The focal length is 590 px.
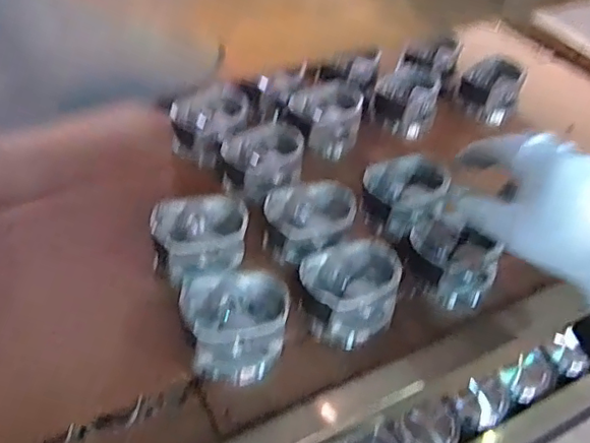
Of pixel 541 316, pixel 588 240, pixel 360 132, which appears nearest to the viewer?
pixel 588 240

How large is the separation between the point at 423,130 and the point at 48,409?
1.567 feet

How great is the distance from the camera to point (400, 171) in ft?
1.798

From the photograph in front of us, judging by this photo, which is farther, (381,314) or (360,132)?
(360,132)

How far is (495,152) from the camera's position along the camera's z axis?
0.403m

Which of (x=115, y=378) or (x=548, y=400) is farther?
(x=548, y=400)

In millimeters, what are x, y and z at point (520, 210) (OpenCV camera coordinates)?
(146, -7, 381)

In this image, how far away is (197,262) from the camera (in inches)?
18.62

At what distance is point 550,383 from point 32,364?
2.059ft

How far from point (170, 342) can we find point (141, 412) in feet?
0.178

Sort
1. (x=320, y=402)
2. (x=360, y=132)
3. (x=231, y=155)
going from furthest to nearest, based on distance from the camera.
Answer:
(x=360, y=132)
(x=231, y=155)
(x=320, y=402)

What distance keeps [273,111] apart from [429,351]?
0.344 metres

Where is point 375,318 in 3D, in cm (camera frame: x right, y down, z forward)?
(6.4, 7.7, 46.7)

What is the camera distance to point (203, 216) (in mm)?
502

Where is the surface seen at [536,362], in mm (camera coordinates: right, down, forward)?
(313, 183, 762)

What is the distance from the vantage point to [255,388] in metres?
0.429

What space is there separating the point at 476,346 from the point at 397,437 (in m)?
0.302

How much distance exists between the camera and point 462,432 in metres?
0.709

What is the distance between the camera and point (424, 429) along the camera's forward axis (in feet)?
2.328

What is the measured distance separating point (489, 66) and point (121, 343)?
0.514 meters

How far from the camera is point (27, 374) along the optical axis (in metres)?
0.405

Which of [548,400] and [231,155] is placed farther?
[548,400]

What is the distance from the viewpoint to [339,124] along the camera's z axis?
61.3 centimetres
